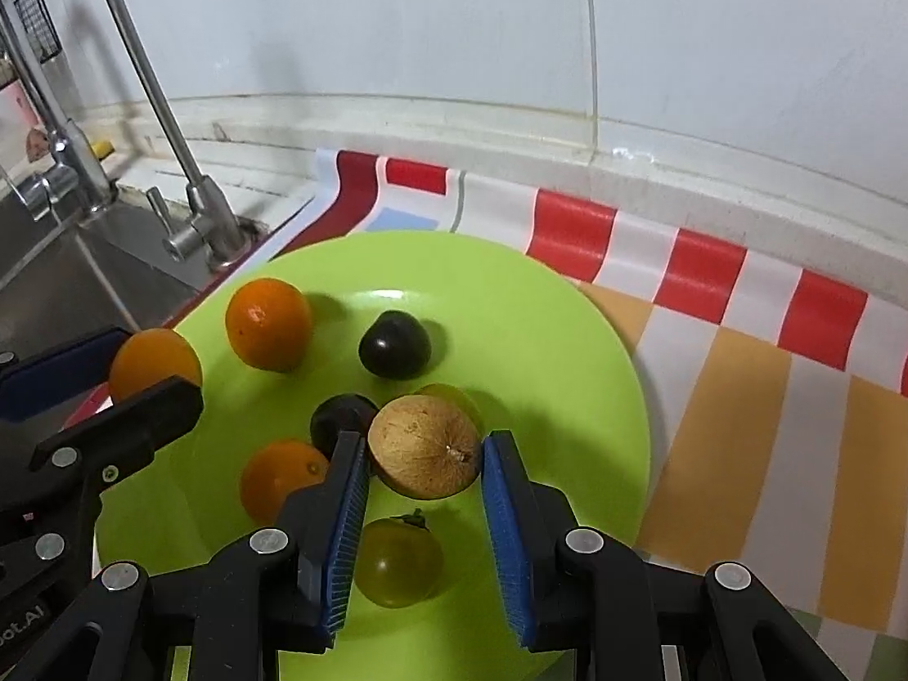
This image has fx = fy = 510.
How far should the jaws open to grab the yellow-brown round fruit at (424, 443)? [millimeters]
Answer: 25 mm wide.
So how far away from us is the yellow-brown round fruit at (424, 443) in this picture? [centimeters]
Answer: The yellow-brown round fruit at (424, 443) sits about 10.7 cm away.
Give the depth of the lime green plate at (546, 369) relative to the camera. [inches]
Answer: About 7.3 in from the camera.
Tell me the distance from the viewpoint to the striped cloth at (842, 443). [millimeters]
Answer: Approximately 145 mm.
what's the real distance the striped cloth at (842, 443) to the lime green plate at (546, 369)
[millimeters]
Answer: Approximately 131 mm.
